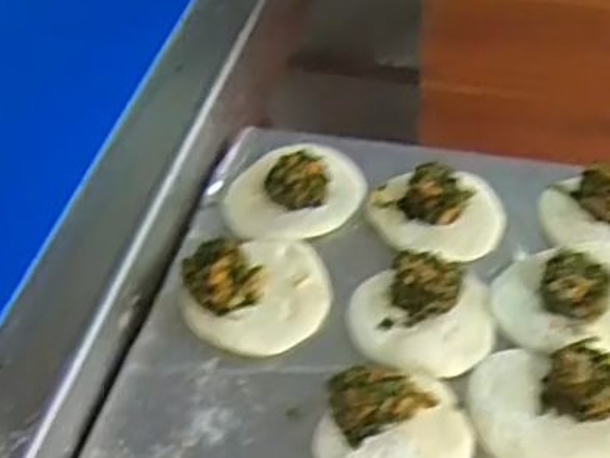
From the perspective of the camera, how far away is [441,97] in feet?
3.898

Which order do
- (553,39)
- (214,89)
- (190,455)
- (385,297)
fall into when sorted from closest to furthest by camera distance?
(190,455), (385,297), (214,89), (553,39)

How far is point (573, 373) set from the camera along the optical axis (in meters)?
0.480

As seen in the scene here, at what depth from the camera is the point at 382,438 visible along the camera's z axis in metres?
0.487

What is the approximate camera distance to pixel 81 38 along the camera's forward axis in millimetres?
886

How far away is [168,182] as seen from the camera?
23.63 inches

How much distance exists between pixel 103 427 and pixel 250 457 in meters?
0.091

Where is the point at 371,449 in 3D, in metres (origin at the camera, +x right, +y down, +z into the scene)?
(0.037, 0.124, 0.483)

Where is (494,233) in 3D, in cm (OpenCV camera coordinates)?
(13.1, 0.3, 59.4)

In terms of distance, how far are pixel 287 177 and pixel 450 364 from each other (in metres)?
0.176

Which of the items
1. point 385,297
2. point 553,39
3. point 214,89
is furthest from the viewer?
point 553,39

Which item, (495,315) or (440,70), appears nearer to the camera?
(495,315)

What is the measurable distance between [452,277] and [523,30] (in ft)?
2.265

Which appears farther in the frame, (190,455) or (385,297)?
(385,297)

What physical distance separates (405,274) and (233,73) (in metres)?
0.257

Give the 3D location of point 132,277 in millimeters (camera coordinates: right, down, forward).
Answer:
(-110, 31, 560)

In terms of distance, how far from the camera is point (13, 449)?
46.6 centimetres

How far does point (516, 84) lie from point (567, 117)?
9.2 cm

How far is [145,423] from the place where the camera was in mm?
518

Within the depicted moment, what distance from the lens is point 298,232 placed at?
1.980 feet

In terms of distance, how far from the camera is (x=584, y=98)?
118.4 centimetres

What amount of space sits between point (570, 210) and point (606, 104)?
655 millimetres
